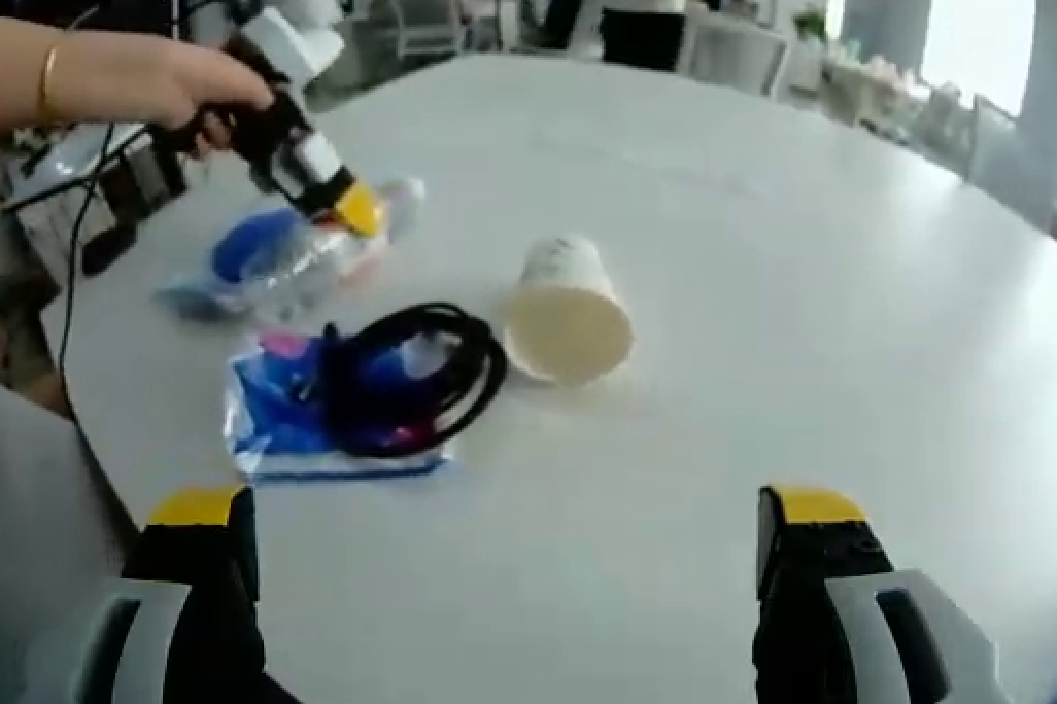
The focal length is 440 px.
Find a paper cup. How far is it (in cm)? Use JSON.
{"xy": [565, 311], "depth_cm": 22.5}
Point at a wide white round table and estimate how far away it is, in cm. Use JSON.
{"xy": [825, 291], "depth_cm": 30.5}
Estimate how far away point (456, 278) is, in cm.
33.0
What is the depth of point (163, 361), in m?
0.27
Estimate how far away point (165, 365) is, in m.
0.27
